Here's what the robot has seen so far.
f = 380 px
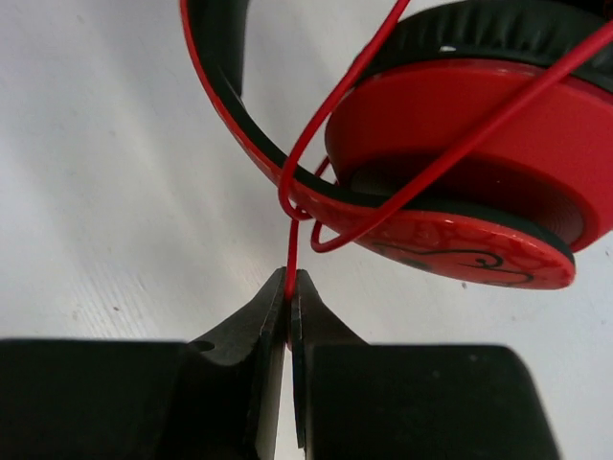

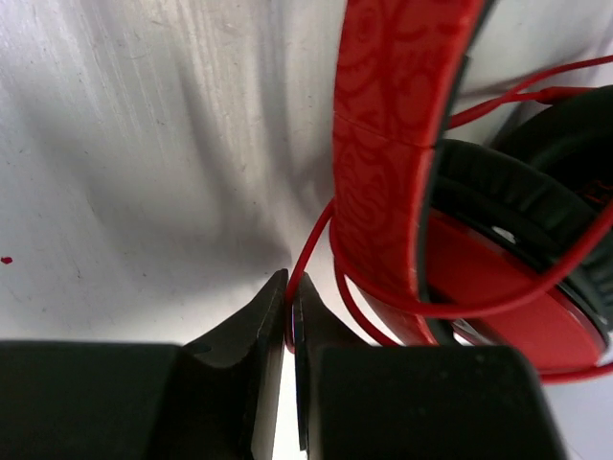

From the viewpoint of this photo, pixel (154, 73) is 9 centimetres away.
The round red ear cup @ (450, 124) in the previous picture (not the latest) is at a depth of 8 centimetres.
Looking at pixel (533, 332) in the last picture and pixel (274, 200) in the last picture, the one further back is pixel (274, 200) in the last picture.
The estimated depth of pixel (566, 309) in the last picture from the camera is 9 centimetres.
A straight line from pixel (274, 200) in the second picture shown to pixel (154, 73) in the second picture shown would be 6 centimetres long.
